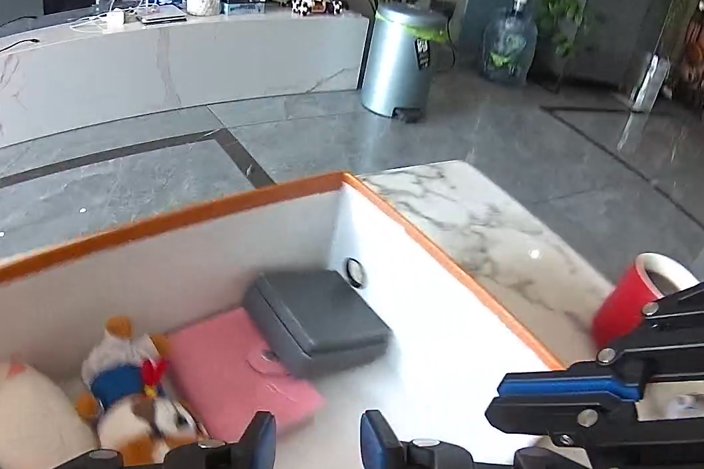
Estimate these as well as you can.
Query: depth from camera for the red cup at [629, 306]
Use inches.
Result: 14.3 in
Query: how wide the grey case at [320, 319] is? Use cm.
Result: 8.8 cm
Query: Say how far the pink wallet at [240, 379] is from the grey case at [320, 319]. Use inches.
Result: 2.5 in
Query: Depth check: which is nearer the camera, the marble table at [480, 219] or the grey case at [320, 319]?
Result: the grey case
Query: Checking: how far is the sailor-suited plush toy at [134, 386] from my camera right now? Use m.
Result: 0.262 m
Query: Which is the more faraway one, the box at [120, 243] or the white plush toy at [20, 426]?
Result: the box
